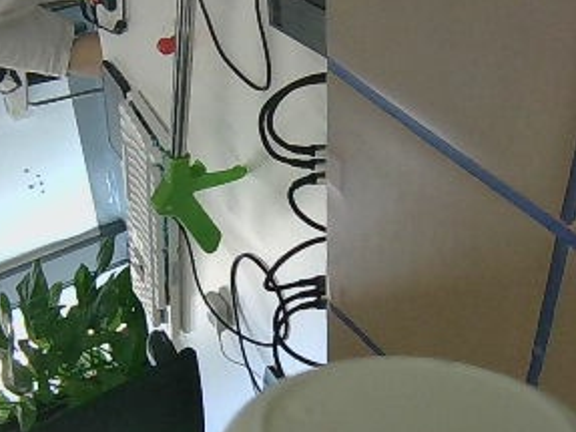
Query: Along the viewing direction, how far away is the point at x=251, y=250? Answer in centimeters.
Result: 114.3 centimeters
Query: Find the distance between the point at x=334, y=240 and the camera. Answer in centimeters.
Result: 78.6 centimeters
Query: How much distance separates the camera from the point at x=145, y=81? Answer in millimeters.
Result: 1250 millimeters
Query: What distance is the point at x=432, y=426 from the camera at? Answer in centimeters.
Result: 12.6 centimeters
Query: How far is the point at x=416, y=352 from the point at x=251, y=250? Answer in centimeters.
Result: 44.1 centimeters
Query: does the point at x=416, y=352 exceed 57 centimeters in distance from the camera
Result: yes
